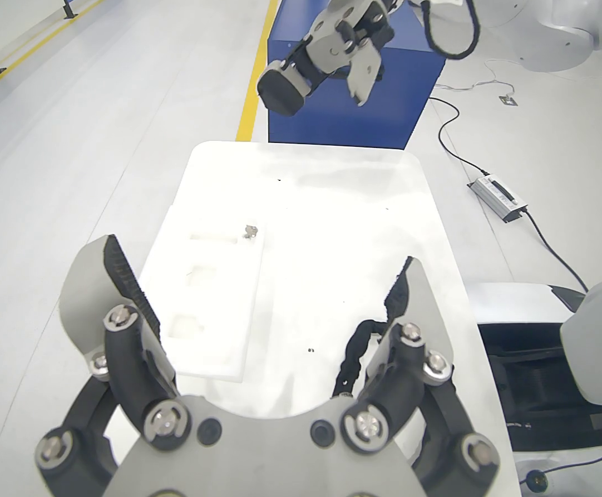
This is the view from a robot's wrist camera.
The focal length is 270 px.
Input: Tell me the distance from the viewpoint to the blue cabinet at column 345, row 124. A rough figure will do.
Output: about 74 centimeters
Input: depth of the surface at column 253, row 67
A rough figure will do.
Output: about 216 centimeters
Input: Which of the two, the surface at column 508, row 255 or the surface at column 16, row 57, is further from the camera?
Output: the surface at column 16, row 57
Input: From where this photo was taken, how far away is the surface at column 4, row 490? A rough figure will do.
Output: about 64 centimeters
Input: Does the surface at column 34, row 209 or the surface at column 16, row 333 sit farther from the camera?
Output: the surface at column 34, row 209
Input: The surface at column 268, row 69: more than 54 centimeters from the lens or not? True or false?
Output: false
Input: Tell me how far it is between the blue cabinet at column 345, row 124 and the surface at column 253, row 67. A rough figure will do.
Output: about 193 centimeters
